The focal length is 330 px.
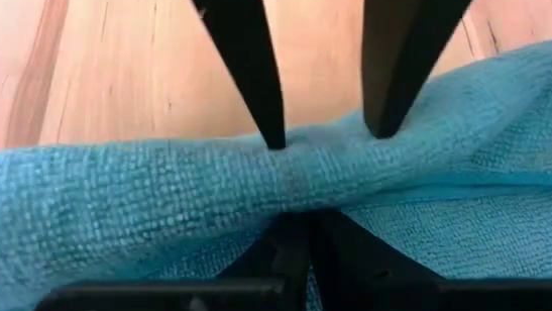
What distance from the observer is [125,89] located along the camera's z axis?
0.121m

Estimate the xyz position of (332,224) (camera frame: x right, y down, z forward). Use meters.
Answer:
(0.014, 0.018, 0.083)

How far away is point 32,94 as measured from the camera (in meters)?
0.118

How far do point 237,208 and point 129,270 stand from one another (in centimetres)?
3.2

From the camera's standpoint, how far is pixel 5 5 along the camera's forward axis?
0.130 meters

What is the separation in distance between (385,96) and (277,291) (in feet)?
0.180

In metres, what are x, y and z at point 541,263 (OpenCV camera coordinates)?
(0.088, 0.035, 0.106)

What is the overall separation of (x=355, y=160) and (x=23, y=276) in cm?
8.3

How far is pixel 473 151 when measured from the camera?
0.100m

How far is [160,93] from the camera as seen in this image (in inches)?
4.78

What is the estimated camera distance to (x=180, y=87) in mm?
123

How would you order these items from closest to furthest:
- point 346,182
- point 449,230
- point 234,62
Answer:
point 234,62 < point 346,182 < point 449,230

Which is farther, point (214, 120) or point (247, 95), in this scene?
point (214, 120)

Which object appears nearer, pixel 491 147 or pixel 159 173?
pixel 159 173

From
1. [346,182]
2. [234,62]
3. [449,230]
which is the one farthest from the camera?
[449,230]

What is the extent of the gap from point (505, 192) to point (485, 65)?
0.147 ft

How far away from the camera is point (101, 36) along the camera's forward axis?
5.04 inches

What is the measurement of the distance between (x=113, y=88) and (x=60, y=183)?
0.057 meters

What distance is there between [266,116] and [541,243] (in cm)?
10.4

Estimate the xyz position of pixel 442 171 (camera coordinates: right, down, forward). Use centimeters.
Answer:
(5.2, 0.5, 10.2)

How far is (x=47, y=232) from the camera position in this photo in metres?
0.072

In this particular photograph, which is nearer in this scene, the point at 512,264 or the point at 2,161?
the point at 2,161

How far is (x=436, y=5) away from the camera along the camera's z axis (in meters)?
0.060
